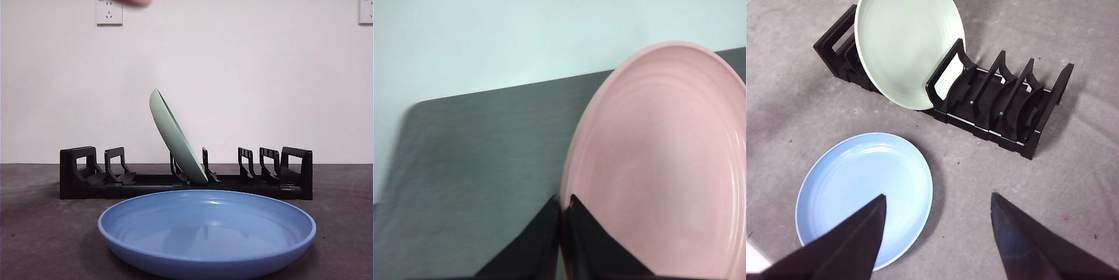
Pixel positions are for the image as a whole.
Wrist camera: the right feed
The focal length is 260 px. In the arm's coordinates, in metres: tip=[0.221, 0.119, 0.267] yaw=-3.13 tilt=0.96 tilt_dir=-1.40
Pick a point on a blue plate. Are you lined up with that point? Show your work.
Blue plate: pixel (862, 195)
Going straight down, the gripper lands at: (977, 268)
Error right in the image ~ -0.161 m
Error up in the image ~ 0.097 m
Image right, in the arm's axes = (cos(yaw), sin(yaw)) = (cos(-3.13), sin(-3.13)) = (-1.000, -0.012)
Image up, in the arm's axes = (-sin(yaw), cos(yaw)) = (0.012, -1.000)
Move = error right * image right + error up * image up = -0.161 * (-1.000, -0.012) + 0.097 * (0.012, -1.000) = (0.162, -0.095) m
Goal = tip + move = (0.221, 0.119) + (0.162, -0.095) = (0.383, 0.024) m
Distance to move = sqrt(0.162**2 + (-0.095)**2) = 0.188 m
Lined up (within 0.02 m)? 0.188 >= 0.02, so no
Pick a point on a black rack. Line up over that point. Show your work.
Black rack: pixel (1002, 111)
Going straight down, the gripper lands at: (977, 268)
Error right in the image ~ 0.051 m
Error up in the image ~ 0.170 m
Image right, in the arm's axes = (cos(yaw), sin(yaw)) = (cos(-3.13), sin(-3.13)) = (-1.000, -0.012)
Image up, in the arm's axes = (-sin(yaw), cos(yaw)) = (0.012, -1.000)
Move = error right * image right + error up * image up = 0.051 * (-1.000, -0.012) + 0.170 * (0.012, -1.000) = (-0.049, -0.171) m
Goal = tip + move = (0.221, 0.119) + (-0.049, -0.171) = (0.172, -0.052) m
Distance to move = sqrt((-0.049)**2 + (-0.171)**2) = 0.178 m
Already lined up (within 0.02 m)? 0.178 >= 0.02, so no
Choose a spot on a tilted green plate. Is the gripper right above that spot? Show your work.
Tilted green plate: pixel (907, 50)
Going straight down, the gripper lands at: (977, 268)
Error right in the image ~ -0.078 m
Error up in the image ~ 0.290 m
Image right, in the arm's axes = (cos(yaw), sin(yaw)) = (cos(-3.13), sin(-3.13)) = (-1.000, -0.012)
Image up, in the arm's axes = (-sin(yaw), cos(yaw)) = (0.012, -1.000)
Move = error right * image right + error up * image up = -0.078 * (-1.000, -0.012) + 0.290 * (0.012, -1.000) = (0.081, -0.289) m
Goal = tip + move = (0.221, 0.119) + (0.081, -0.289) = (0.302, -0.170) m
Distance to move = sqrt(0.081**2 + (-0.289)**2) = 0.300 m
Lined up (within 0.02 m)? 0.300 >= 0.02, so no
